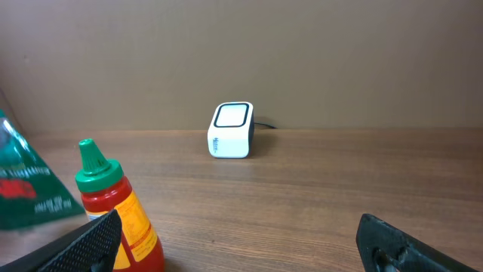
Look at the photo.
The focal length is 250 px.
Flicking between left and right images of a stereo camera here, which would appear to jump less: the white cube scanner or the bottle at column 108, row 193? The white cube scanner.
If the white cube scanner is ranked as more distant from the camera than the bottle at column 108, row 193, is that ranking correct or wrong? Correct.
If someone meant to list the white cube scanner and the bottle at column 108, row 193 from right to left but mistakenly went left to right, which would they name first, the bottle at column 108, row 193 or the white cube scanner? The bottle.
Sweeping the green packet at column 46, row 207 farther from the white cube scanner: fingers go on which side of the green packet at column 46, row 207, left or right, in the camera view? Right.
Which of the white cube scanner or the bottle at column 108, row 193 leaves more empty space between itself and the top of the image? The bottle.
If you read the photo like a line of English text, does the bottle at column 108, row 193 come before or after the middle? Before.
